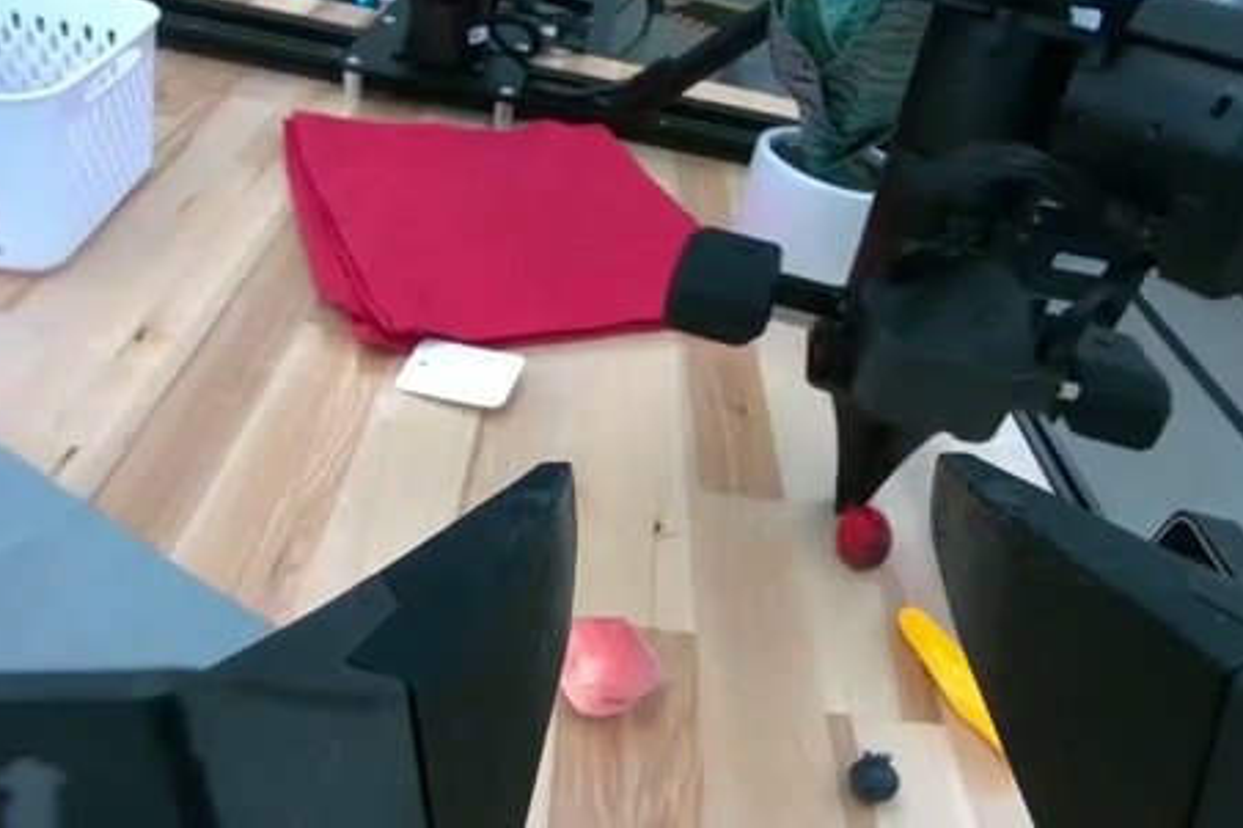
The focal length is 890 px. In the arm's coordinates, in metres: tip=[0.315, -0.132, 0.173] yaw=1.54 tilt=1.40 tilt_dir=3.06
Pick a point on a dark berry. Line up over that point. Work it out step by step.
Dark berry: at (878, 782)
Going straight down, the gripper lands: below the picture
Gap right in the picture ≈ 0.101 m
Gap up in the picture ≈ 0.082 m
Picture right, in the arm's axes = (cos(yaw), sin(yaw)) = (cos(1.54), sin(1.54)) = (0.031, 1.000)
Picture up, in the arm's axes = (-sin(yaw), cos(yaw)) = (-1.000, 0.031)
Move = gap right × picture right + gap up × picture up = 0.101 × (0.031, 1.000) + 0.082 × (-1.000, 0.031) = (-0.079, 0.104) m
Goal = tip + move = (0.315, -0.132) + (-0.079, 0.104) = (0.236, -0.028) m
Distance to move = √((-0.079)² + 0.104²) = 0.131 m
Lined up to begin with (within 0.02 m)? 0.131 ≥ 0.02, so no
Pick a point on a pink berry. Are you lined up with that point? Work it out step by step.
Pink berry: at (609, 667)
Going straight down, the gripper lands: below the picture
Gap right in the picture ≈ 0.012 m
Gap up in the picture ≈ 0.098 m
Picture right, in the arm's axes = (cos(yaw), sin(yaw)) = (cos(1.54), sin(1.54)) = (0.031, 1.000)
Picture up, in the arm's axes = (-sin(yaw), cos(yaw)) = (-1.000, 0.031)
Move = gap right × picture right + gap up × picture up = 0.012 × (0.031, 1.000) + 0.098 × (-1.000, 0.031) = (-0.098, 0.015) m
Goal = tip + move = (0.315, -0.132) + (-0.098, 0.015) = (0.217, -0.117) m
Distance to move = √((-0.098)² + 0.015²) = 0.099 m
Lined up (within 0.02 m)? 0.099 ≥ 0.02, so no
